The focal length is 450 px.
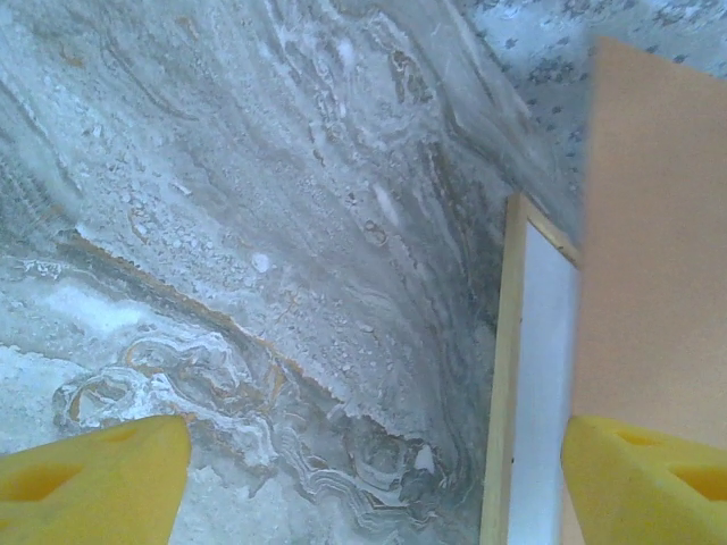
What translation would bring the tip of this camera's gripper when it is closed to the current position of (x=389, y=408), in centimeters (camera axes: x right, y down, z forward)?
(1.2, 5.2, 19.6)

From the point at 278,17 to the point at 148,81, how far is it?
0.104 m

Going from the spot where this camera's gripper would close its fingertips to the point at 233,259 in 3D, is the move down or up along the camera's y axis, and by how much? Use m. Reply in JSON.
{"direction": "up", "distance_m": 0.042}

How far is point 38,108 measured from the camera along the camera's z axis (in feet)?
0.577

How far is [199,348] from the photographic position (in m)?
0.208

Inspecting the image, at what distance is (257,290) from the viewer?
234mm

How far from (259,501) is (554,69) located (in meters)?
0.515

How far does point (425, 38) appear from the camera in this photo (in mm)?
388

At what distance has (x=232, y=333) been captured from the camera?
0.723ft

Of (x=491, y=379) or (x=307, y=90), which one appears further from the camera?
(x=491, y=379)

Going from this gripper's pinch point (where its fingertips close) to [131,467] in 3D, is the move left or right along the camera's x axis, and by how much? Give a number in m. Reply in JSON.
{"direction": "left", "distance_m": 0.041}

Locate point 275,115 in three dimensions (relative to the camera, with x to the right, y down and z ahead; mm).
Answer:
(-55, -92, 259)

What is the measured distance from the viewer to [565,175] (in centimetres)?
57.7

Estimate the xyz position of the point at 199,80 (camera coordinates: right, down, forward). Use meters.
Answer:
(-0.087, -0.100, 0.228)

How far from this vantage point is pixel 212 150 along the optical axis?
8.96 inches

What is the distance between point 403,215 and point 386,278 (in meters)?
0.054

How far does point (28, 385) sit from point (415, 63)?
343mm

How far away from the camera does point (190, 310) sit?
0.207 metres

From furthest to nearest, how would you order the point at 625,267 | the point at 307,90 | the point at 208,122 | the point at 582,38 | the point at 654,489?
the point at 582,38
the point at 307,90
the point at 625,267
the point at 208,122
the point at 654,489

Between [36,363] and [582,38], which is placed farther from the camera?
[582,38]

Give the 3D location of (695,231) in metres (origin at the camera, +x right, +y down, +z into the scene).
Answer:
(0.196, -0.025, 0.264)

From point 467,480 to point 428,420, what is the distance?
0.217 feet

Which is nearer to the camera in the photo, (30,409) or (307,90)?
(30,409)

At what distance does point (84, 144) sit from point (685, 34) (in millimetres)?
533

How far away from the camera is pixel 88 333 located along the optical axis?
176 millimetres

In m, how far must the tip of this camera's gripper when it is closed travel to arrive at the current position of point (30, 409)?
0.142

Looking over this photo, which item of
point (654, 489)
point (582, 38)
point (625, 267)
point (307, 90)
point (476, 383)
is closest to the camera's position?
point (654, 489)
